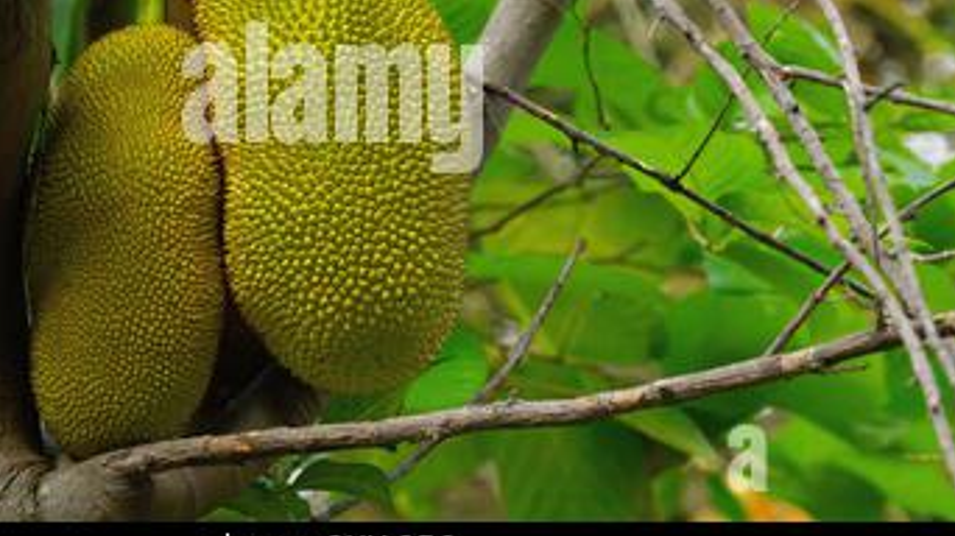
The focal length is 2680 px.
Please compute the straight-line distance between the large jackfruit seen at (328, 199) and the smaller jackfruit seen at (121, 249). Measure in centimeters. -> Roughly 16.1 centimeters.
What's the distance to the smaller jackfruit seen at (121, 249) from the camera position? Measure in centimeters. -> Maybe 193.2 centimeters.
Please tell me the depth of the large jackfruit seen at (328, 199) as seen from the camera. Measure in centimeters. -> Depth: 188.4 centimeters.
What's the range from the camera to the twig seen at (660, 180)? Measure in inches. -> Depth: 75.9 inches.
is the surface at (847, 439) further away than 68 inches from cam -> Yes.
